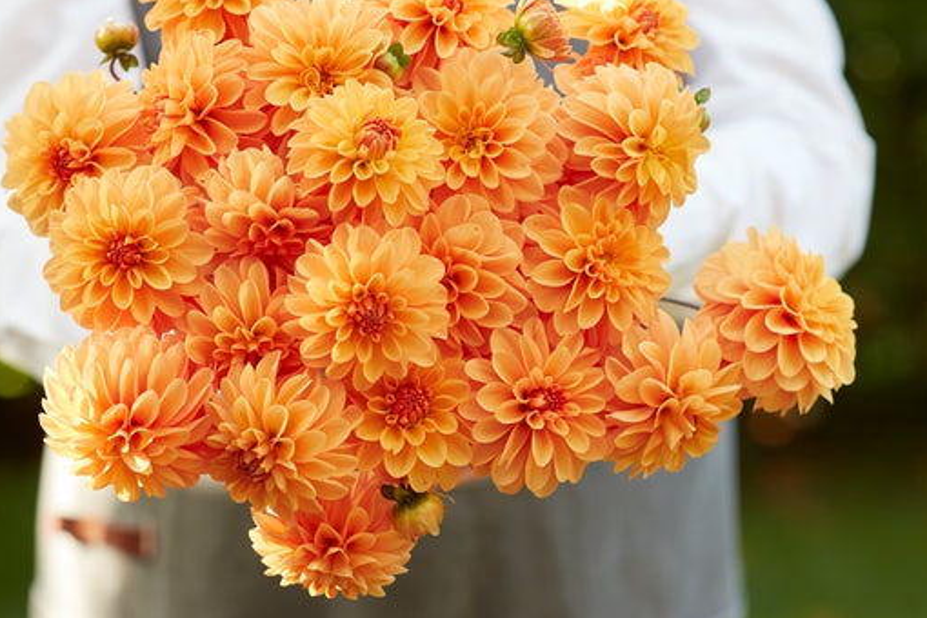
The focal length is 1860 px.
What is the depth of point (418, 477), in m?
0.86
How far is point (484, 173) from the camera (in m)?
0.86
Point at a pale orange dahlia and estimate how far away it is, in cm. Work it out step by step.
Position in the image: (780, 320)
Opposite edges: (733, 242), (827, 400)
Apparent size = √((827 − 733)² + (400 − 242)²) = 184 px
Actual size ≈ 8.8 cm
Depth = focal length × actual size ÷ apparent size = 1860 × 8.8 ÷ 184 = 89.0 cm
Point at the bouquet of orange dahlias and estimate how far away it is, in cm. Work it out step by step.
Position in the image: (389, 248)
Opposite edges: (11, 204), (847, 299)
Apparent size = √((847 − 11)² + (299 − 204)²) = 841 px
Actual size ≈ 39.2 cm
Depth = focal length × actual size ÷ apparent size = 1860 × 39.2 ÷ 841 = 86.7 cm
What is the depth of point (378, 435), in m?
0.85
